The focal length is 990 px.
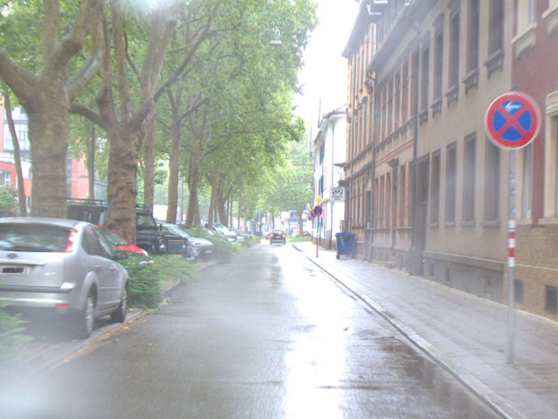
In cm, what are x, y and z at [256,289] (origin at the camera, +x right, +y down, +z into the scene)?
(-51, 175, 2259)

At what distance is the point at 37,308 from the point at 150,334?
1.64 metres

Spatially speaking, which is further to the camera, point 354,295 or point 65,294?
point 354,295

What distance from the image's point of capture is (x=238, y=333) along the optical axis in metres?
13.6

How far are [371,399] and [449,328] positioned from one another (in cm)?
598

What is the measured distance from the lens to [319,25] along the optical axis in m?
45.4

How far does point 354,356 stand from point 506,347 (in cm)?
197

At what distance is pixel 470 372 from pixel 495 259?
9531mm

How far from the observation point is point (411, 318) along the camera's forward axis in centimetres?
1599

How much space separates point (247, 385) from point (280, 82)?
4646 centimetres

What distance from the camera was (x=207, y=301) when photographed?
19.4 m

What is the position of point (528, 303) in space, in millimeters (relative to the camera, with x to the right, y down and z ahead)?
(4362, 1563, 17162)

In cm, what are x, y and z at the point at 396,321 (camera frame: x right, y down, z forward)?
(192, 174, 1605)

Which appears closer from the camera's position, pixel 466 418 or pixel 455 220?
pixel 466 418

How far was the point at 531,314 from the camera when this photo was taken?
16.0 m

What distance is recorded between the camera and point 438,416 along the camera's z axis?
7880mm

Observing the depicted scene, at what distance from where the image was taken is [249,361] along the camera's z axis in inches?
428

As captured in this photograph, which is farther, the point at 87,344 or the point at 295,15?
the point at 295,15

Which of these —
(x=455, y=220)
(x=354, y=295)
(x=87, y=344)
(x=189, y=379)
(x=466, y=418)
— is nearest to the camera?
(x=466, y=418)

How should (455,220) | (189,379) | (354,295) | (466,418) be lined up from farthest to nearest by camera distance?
(455,220)
(354,295)
(189,379)
(466,418)

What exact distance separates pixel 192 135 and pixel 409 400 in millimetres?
49812

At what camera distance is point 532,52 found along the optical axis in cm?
1759

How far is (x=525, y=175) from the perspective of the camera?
1821cm
